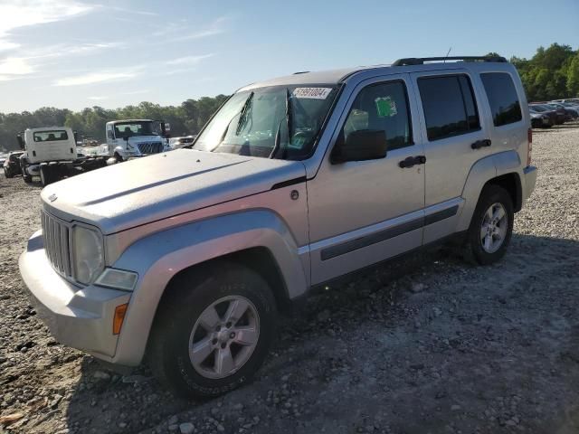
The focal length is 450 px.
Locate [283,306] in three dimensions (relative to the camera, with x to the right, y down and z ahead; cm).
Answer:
(-4, 65, 323)

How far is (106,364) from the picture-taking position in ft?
8.64

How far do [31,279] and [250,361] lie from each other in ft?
5.13

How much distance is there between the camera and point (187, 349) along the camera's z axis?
2672 mm

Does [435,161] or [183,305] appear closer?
[183,305]

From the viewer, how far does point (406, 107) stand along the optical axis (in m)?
3.81

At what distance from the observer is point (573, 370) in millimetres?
2980

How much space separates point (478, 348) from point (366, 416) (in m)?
1.16

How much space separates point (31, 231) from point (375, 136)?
23.7ft

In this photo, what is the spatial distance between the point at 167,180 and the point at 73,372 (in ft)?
5.32

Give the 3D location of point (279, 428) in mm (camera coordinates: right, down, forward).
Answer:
(-61, 1234, 2615)

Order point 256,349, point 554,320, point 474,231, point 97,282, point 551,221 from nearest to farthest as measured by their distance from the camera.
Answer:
point 97,282, point 256,349, point 554,320, point 474,231, point 551,221

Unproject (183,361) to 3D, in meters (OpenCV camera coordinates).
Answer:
(-0.63, 0.86, 2.67)

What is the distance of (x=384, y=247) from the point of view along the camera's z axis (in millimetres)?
3697

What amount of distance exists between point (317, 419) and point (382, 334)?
3.70 feet

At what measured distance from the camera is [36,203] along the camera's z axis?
11.8m

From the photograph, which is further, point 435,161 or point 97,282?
point 435,161

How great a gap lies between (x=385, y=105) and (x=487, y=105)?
146 cm

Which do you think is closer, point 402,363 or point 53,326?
point 53,326

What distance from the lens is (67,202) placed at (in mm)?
2852

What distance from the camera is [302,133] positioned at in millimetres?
3367

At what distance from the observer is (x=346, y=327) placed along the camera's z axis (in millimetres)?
3723

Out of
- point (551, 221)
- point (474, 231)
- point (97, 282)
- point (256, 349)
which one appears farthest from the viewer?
point (551, 221)
